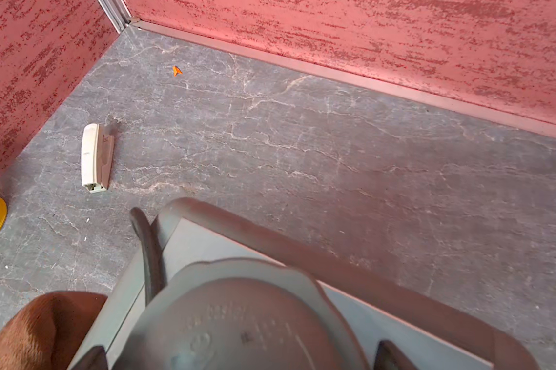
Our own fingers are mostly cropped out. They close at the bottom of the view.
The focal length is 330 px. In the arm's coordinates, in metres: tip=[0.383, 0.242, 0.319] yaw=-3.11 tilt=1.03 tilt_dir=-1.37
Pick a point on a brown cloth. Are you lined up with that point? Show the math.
Brown cloth: pixel (24, 361)
Where the gripper would land if it went straight down: (236, 367)
Gap right in the picture ≈ -0.113 m
Gap up in the picture ≈ 0.005 m
Picture right, in the arm's axes = (cos(yaw), sin(yaw)) = (cos(-3.11), sin(-3.11)) = (-1.000, -0.032)
Picture up, in the arm's axes = (-sin(yaw), cos(yaw)) = (0.032, -1.000)
Move = gap right · picture right + gap up · picture up = -0.113 · (-1.000, -0.032) + 0.005 · (0.032, -1.000) = (0.113, -0.001) m
New position = tip + move = (0.383, 0.242) + (0.113, -0.001) = (0.496, 0.241) m
Distance to move = √(0.113² + (-0.001)²) = 0.113 m
Lined up (within 0.02 m)? 0.113 ≥ 0.02, so no
